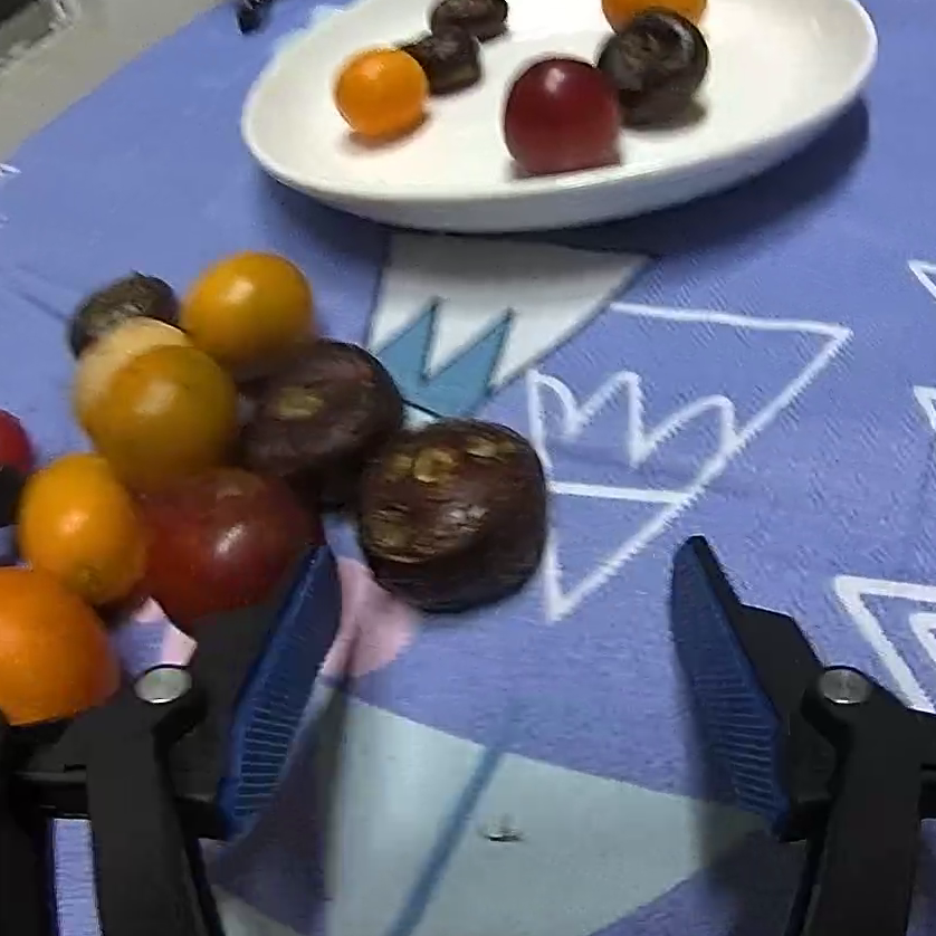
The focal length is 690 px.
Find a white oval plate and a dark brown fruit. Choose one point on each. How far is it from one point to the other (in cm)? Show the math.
White oval plate: at (791, 41), depth ≈ 24.9 cm
Dark brown fruit: at (456, 495), depth ≈ 12.9 cm
Offset in the image plane ≈ 21.0 cm
Depth offset = 24.9 − 12.9 = 12.0 cm
Straight-line distance = √(offset in the image plane² + depth offset²) = √(21.0² + 12.0²) = 24.2 cm
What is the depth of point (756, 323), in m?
0.171
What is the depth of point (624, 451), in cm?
15.3
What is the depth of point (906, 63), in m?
0.252
